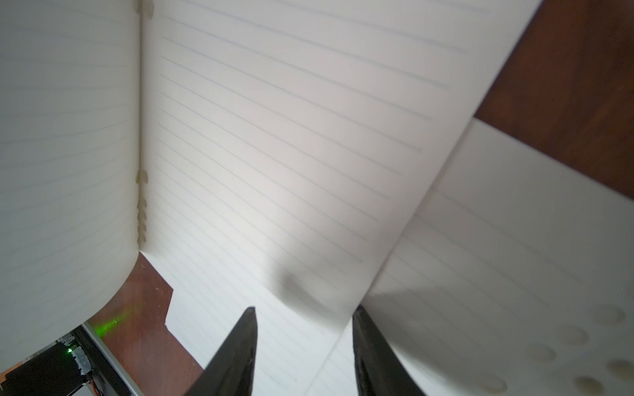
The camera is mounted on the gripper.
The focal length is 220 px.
Which is further into the scene, the spot at pixel 198,174 or the spot at pixel 452,206?
=> The spot at pixel 198,174.
Check which of the spot at pixel 191,338 and the spot at pixel 406,184 is farther from the camera.
=> The spot at pixel 191,338.
Camera-to-spot at pixel 111,292 range?
=> 0.145 m.
Kindly provide the distance between the spot at pixel 452,206 and the spot at pixel 198,174.
=> 0.111 m.
Tell me the distance from the viewpoint to the spot at pixel 430,34.
=> 0.059 m.
